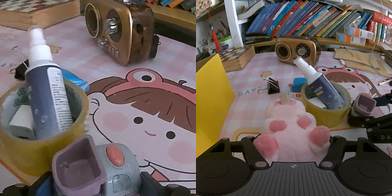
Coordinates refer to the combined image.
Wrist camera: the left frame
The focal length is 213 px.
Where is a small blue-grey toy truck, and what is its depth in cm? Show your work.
Location: (97, 175)
Opposite edges: (52, 175), (139, 167)
Size in the image = √((139 - 52)² + (175 - 167)²) = 87 px
Physical size ≈ 5.0 cm
Depth = focal length × physical size / size in the image = 213 × 5.0 / 87 = 12.2 cm
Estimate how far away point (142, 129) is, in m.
0.209
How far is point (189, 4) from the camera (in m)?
0.393
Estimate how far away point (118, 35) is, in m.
0.265
